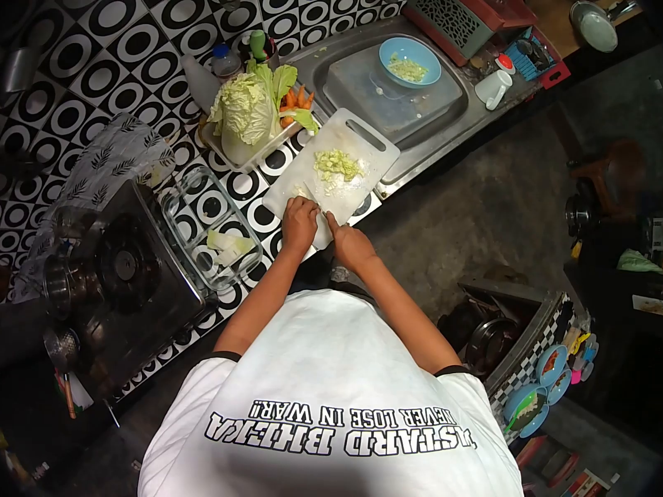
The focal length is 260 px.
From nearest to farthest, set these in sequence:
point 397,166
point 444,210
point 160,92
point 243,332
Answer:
point 243,332, point 160,92, point 397,166, point 444,210

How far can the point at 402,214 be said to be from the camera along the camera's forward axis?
4.759 feet

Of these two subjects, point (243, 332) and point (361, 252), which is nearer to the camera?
point (243, 332)

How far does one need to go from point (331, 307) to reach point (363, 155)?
0.38 m

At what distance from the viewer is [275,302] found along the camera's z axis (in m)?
0.44

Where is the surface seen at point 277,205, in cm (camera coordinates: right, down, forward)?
(-13.0, -10.3, 60.4)

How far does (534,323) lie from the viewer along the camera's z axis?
0.73 m

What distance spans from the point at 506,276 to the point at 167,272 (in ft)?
5.82

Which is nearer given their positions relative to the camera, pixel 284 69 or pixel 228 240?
pixel 284 69

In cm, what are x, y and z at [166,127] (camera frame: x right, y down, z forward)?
(-44.6, -32.6, 52.6)

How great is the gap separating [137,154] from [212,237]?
13.22 inches

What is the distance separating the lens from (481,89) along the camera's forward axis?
62.7 centimetres

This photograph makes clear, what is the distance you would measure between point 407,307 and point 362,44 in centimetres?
75.7

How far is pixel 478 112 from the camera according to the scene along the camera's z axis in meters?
0.64

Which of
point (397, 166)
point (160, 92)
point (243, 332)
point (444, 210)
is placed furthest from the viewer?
point (444, 210)

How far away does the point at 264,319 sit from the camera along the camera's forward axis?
15.37 inches

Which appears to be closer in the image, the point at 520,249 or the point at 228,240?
the point at 228,240

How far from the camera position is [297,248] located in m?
0.52

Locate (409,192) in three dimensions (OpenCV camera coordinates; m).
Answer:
(0.466, -0.339, 1.460)

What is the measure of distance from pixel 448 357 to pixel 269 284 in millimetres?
333

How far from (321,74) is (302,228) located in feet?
1.60

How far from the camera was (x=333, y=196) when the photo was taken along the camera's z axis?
60.1 cm

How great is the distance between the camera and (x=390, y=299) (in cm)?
42.7
